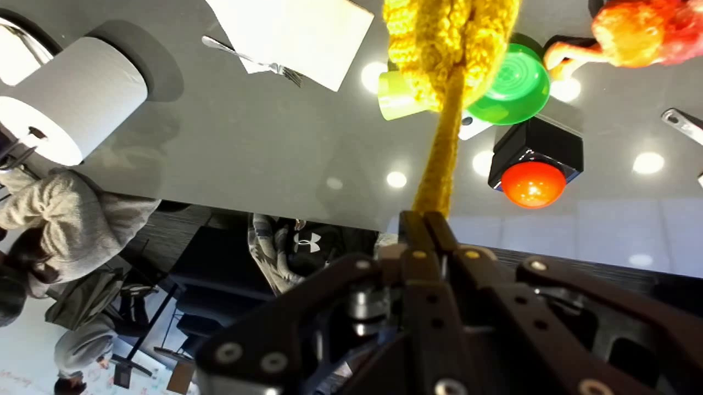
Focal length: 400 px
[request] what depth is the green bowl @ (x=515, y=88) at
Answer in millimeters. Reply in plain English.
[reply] 597 mm from the camera.
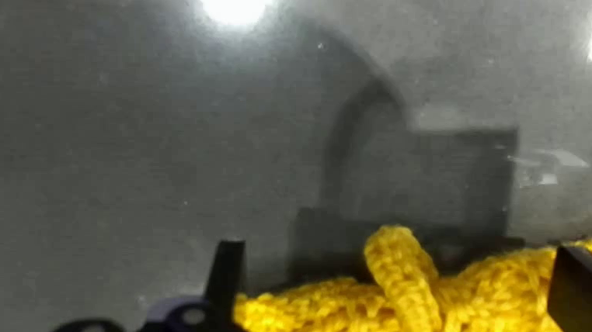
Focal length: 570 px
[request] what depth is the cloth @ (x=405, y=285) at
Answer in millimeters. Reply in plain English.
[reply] 169 mm from the camera.
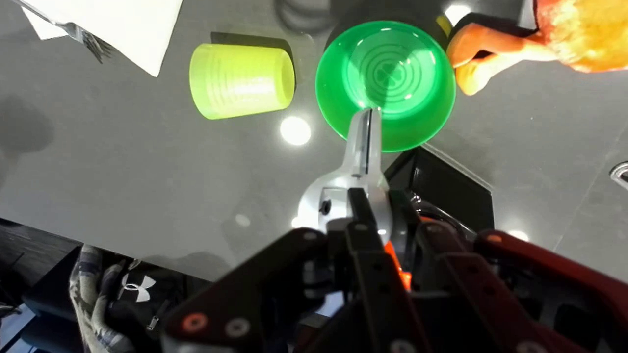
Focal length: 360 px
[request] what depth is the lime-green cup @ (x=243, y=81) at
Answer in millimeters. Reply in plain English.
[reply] 331 mm from the camera.
